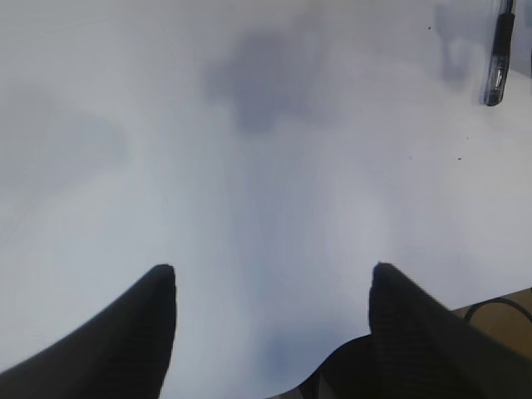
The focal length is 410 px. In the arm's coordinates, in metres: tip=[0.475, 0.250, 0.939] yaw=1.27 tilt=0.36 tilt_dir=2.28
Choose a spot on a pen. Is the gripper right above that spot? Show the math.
Pen: at (499, 62)
Going straight down, the gripper lands at: (224, 217)
Offset right in the image ≈ 0.204 m
Offset up in the image ≈ 0.114 m
Image right, in the arm's axes = (cos(yaw), sin(yaw)) = (cos(1.27), sin(1.27)) = (0.296, 0.955)
Image up, in the arm's axes = (-sin(yaw), cos(yaw)) = (-0.955, 0.296)
Move = offset right × image right + offset up × image up = 0.204 × (0.296, 0.955) + 0.114 × (-0.955, 0.296) = (-0.048, 0.229) m
Target = tip + move = (0.475, 0.250) + (-0.048, 0.229) = (0.427, 0.479) m
Distance to move = √((-0.048)² + 0.229²) = 0.234 m
Lined up (within 0.02 m)? 0.234 ≥ 0.02, so no
